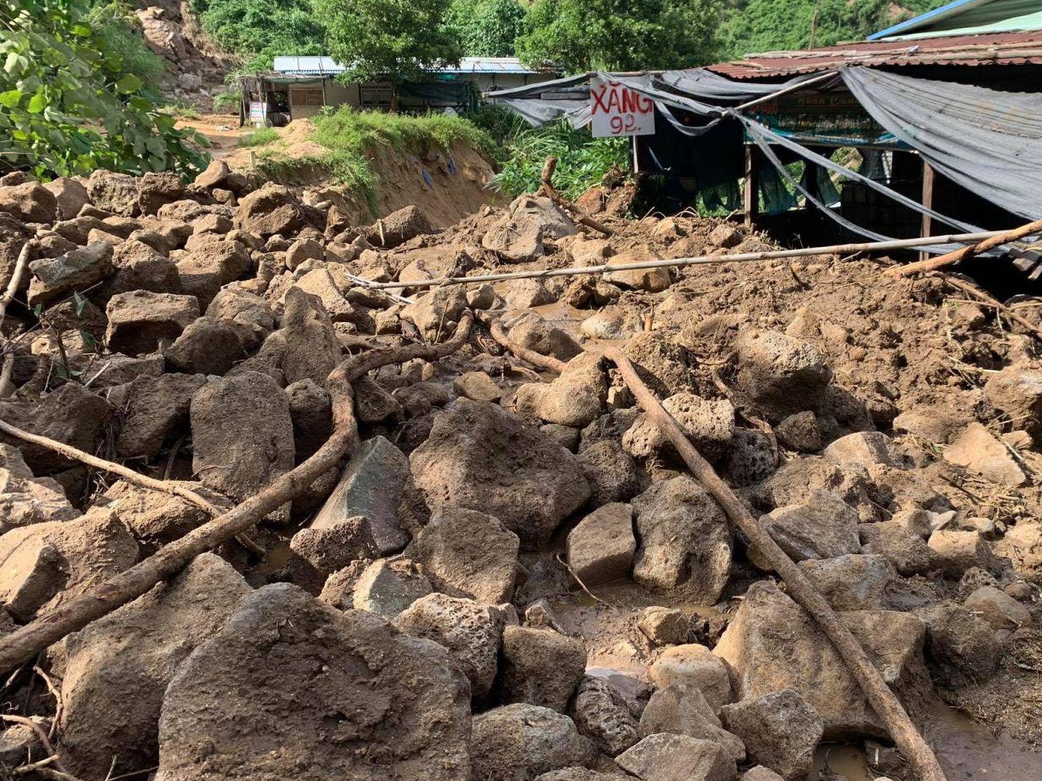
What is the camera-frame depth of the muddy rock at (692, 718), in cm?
218.9
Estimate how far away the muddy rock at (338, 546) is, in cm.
271.3
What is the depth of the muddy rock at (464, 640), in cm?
218.0
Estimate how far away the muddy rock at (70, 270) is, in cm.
420.7
